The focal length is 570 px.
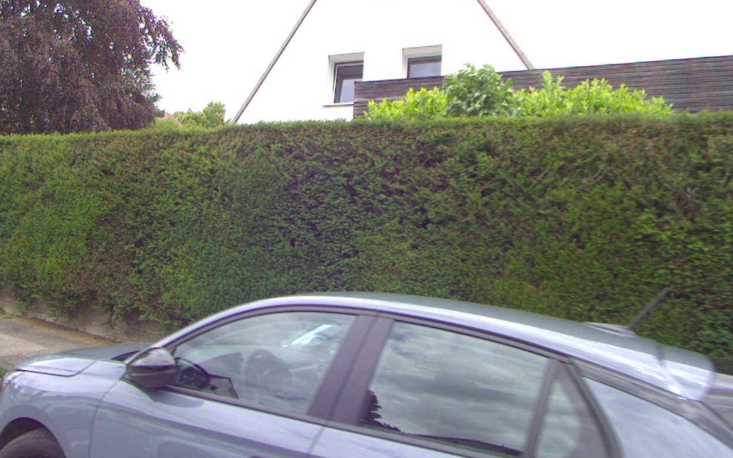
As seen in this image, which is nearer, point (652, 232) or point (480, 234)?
point (652, 232)

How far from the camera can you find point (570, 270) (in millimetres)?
4627

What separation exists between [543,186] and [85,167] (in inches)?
225

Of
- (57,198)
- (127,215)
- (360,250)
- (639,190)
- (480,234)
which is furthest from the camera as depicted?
(57,198)

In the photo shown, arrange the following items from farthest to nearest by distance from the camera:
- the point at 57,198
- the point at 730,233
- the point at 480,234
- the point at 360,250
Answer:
the point at 57,198 > the point at 360,250 > the point at 480,234 > the point at 730,233

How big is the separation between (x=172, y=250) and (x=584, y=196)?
4.37 metres

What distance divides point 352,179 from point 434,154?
808 mm

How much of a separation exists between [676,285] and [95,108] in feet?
68.4

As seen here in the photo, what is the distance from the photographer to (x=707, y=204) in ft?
14.2

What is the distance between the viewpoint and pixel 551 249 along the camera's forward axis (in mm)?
4671

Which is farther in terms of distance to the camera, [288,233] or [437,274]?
[288,233]

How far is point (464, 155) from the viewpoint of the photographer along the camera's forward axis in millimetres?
5105

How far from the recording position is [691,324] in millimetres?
4279

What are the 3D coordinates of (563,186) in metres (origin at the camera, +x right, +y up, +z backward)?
(1.51, 0.31, -4.70)

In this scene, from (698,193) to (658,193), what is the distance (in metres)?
0.25

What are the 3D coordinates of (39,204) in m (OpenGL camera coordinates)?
(-4.62, 0.35, -7.74)

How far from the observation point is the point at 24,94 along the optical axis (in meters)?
21.5

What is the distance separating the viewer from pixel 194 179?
6.36 metres

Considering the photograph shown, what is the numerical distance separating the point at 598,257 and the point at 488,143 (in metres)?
1.26

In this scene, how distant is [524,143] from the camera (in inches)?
194

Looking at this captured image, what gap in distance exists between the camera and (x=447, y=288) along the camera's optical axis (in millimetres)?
5050

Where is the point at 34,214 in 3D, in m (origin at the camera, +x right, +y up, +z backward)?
(-4.73, 0.22, -7.77)
